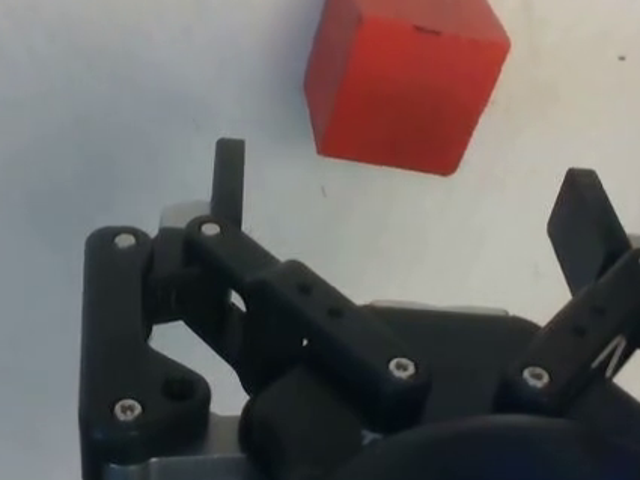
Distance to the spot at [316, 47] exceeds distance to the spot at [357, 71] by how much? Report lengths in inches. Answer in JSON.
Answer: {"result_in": 1.7}
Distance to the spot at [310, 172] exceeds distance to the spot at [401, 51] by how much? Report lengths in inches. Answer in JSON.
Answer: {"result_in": 3.3}
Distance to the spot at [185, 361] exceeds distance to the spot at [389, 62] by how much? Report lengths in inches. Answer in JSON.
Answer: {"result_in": 5.4}
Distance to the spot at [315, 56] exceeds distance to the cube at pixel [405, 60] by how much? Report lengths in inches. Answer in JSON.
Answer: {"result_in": 1.7}
